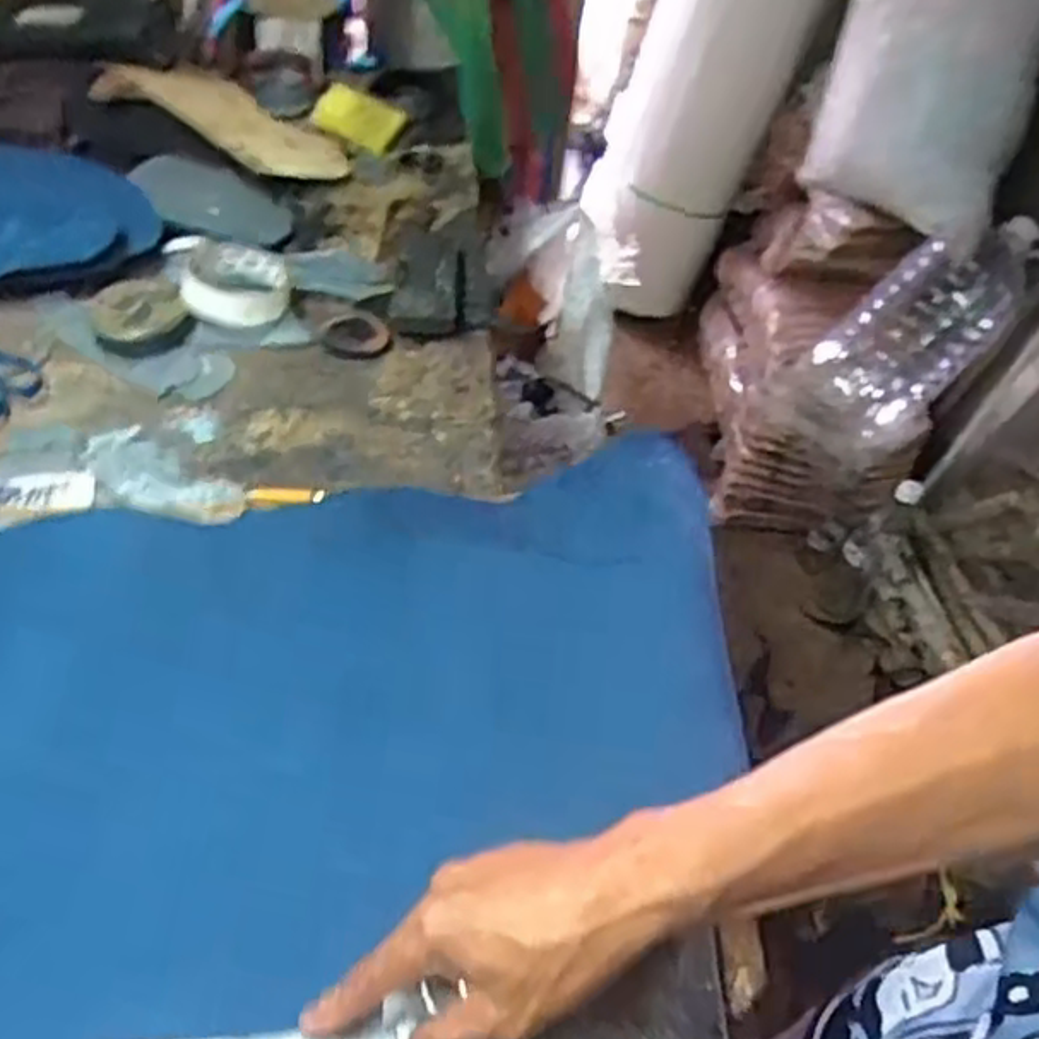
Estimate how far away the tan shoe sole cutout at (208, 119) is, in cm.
99.8
